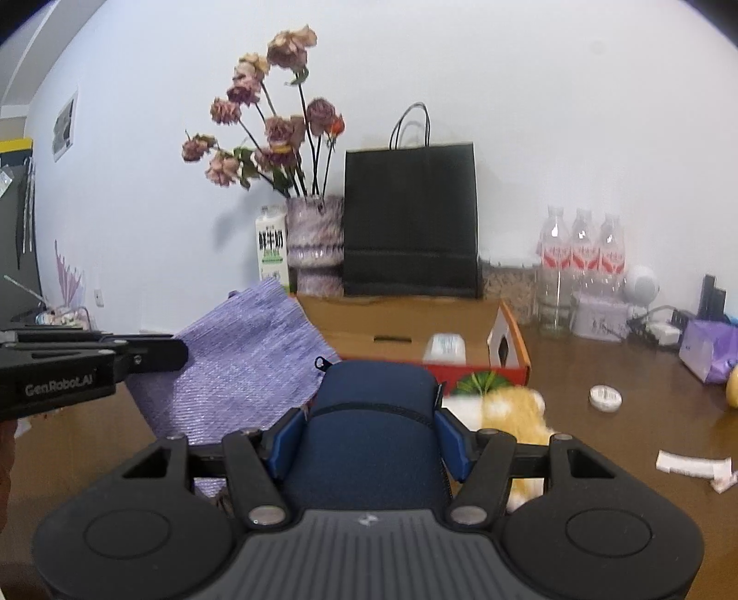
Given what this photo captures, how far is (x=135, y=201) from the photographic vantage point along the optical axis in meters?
1.01

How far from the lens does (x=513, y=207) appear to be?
0.63 metres

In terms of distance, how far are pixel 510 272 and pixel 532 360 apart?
7.41 inches

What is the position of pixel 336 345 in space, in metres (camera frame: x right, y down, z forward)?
(-0.051, 0.018, 0.535)

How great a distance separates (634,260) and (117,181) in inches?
68.10

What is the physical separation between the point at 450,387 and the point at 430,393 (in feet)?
0.51

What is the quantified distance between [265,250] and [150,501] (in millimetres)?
757

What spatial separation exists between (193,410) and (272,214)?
2.122 feet

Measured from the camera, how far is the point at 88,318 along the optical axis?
1.36 m

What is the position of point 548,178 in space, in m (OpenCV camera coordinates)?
(0.366, -0.317, 0.584)

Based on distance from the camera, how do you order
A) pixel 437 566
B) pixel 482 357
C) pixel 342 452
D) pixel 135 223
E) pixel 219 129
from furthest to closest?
pixel 135 223, pixel 219 129, pixel 482 357, pixel 342 452, pixel 437 566

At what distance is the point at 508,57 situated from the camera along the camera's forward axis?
1.678ft

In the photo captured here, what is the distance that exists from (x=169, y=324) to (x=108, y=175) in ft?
2.46

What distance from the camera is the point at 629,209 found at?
534mm

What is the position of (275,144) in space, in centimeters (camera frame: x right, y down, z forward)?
(-17.1, -34.3, 54.0)

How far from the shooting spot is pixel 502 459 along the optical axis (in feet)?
0.26

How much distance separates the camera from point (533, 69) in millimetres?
504

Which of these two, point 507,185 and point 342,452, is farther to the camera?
point 507,185

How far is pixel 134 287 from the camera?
3.760ft

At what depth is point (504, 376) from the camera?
27.8 centimetres

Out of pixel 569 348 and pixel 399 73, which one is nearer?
pixel 569 348

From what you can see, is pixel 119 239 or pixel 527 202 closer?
pixel 527 202

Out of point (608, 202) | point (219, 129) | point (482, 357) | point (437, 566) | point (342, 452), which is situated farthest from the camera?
point (219, 129)
